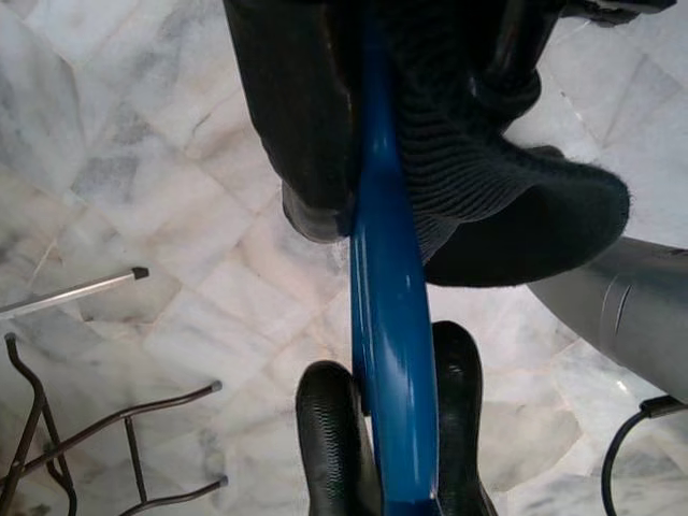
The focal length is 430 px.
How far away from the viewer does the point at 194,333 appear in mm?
1060

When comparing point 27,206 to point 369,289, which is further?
point 27,206

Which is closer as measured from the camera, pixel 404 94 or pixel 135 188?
pixel 404 94

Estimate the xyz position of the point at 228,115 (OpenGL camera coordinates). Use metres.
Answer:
(-0.223, 0.285, -0.810)

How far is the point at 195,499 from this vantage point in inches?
54.61

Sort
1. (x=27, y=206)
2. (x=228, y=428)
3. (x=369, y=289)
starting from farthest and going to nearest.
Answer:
1. (x=228, y=428)
2. (x=27, y=206)
3. (x=369, y=289)

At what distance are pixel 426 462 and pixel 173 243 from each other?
0.971 metres

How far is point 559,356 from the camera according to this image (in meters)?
0.921

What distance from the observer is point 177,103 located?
2.674 ft

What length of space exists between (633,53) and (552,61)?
4.75 inches

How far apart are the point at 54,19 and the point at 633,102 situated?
3.408 feet

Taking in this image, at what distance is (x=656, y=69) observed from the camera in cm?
67.2

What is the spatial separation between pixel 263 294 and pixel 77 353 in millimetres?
606

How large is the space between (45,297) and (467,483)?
1003 millimetres

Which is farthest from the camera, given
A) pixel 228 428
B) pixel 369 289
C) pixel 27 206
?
pixel 228 428

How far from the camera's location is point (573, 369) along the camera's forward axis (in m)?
0.931

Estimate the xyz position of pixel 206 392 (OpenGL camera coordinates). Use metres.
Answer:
(-0.362, -0.337, -1.112)

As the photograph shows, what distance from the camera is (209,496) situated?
1364 millimetres

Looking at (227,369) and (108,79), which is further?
(227,369)

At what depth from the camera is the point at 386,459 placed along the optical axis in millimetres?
71

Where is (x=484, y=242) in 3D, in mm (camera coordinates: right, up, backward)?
(42, 7, -129)

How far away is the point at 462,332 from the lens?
0.365 ft

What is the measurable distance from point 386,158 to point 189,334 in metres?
1.084
